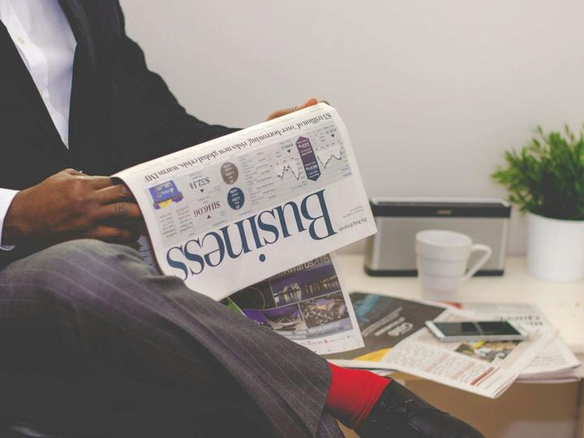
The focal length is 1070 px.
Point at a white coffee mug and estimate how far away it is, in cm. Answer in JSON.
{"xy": [446, 262], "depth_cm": 175.9}
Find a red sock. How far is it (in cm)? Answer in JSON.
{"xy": [353, 394], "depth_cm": 141.7}
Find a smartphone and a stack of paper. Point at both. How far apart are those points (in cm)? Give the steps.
Smartphone: at (476, 331), depth ~ 165.0 cm
Stack of paper: at (455, 358), depth ~ 157.9 cm
Gap across the image ~ 5.5 cm
Depth gap = 165.0 - 157.9 = 7.1 cm
Straight-line distance = sqrt(gap across the image**2 + depth gap**2) = sqrt(5.5**2 + 7.1**2) = 9.0 cm
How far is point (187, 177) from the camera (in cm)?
140.1
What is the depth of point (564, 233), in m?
1.849
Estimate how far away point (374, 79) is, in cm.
189.7
